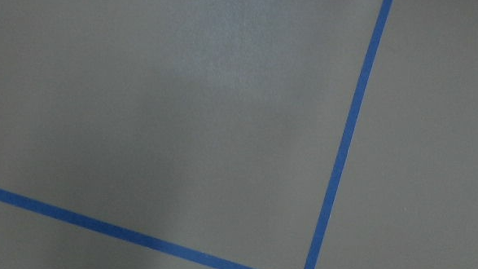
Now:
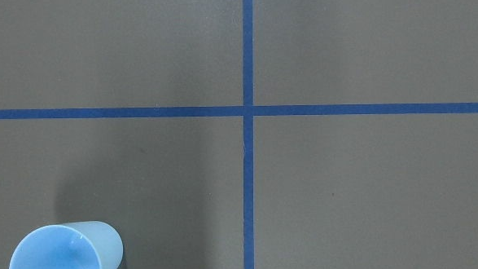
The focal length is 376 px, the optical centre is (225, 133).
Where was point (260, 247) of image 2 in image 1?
out of view
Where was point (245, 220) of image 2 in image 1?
out of view
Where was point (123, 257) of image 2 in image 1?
out of view
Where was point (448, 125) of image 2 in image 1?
out of view
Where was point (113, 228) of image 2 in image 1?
out of view
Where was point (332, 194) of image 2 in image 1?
out of view
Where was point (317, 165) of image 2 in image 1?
out of view
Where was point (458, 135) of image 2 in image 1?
out of view
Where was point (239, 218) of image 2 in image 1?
out of view
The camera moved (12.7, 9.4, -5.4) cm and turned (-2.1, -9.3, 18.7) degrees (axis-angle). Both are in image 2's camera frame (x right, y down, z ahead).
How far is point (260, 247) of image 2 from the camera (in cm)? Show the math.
Same point in image 1: out of view, so can't triangulate
Depth by eye ~ 37.2 cm
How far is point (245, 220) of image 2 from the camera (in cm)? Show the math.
Same point in image 1: out of view, so can't triangulate
Depth by eye ~ 37.4 cm
